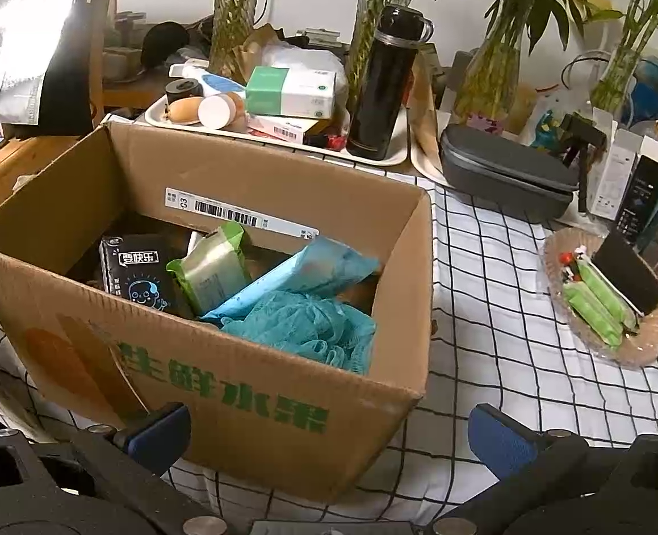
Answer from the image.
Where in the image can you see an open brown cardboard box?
[246, 392]
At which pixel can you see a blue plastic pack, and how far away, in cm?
[303, 272], 27.5 cm
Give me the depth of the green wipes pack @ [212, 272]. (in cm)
~30.6 cm.
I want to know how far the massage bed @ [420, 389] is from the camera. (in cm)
Not visible.
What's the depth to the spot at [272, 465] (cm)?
~23.7 cm.
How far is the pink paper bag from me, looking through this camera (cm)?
Not in this picture.
